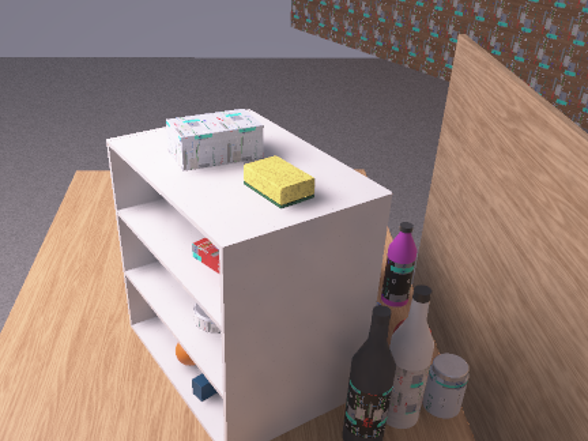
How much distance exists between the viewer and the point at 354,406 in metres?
1.088

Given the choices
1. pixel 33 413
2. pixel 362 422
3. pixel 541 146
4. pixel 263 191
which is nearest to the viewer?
pixel 263 191

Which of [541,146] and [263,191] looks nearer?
[263,191]

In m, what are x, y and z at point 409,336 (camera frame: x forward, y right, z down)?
(1.095, 0.200, 0.204)

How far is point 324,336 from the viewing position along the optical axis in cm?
110.1

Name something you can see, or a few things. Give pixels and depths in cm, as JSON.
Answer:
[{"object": "box", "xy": [214, 139], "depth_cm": 107.6}, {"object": "bottle", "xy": [370, 387], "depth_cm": 105.0}, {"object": "sponge", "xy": [279, 181], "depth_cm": 97.7}]

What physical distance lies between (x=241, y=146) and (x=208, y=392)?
486mm

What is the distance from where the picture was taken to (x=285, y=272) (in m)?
0.969

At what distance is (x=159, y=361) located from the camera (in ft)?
4.268

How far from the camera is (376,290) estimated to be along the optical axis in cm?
112.8

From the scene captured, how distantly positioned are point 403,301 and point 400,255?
13.5cm

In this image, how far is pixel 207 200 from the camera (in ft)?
3.244

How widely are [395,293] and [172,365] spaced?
555 millimetres

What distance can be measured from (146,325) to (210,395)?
272mm

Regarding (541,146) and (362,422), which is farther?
(541,146)

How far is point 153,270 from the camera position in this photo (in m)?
1.334

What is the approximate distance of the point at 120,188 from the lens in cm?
123.5

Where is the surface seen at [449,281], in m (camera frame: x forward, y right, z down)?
(2.050, 0.502, 0.198)
